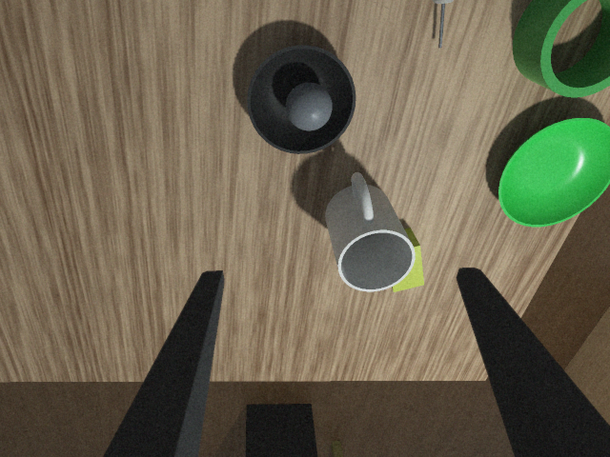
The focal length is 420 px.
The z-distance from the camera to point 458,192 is 0.49 m.
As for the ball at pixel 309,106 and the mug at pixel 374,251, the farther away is the mug.
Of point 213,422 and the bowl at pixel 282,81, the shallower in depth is the bowl at pixel 282,81.
